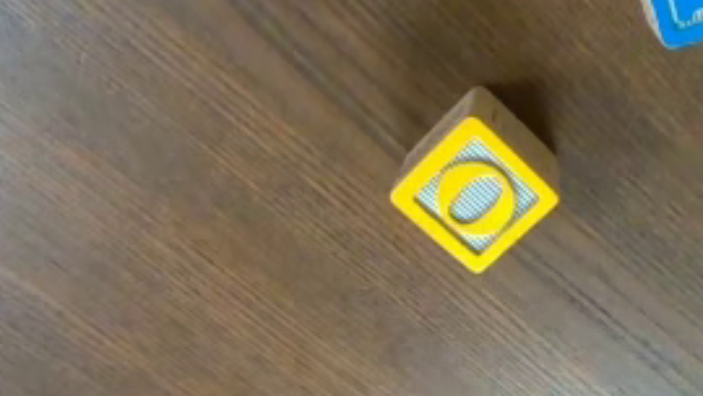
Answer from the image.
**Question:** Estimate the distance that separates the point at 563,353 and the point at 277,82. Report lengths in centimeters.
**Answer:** 11.4cm

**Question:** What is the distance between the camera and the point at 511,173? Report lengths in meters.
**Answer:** 0.201m

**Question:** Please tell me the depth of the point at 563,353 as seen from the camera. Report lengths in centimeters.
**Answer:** 25.0cm

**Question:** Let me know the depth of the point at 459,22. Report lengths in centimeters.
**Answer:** 22.2cm

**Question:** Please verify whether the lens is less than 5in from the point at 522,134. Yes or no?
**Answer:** no

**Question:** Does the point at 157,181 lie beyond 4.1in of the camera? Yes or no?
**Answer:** yes

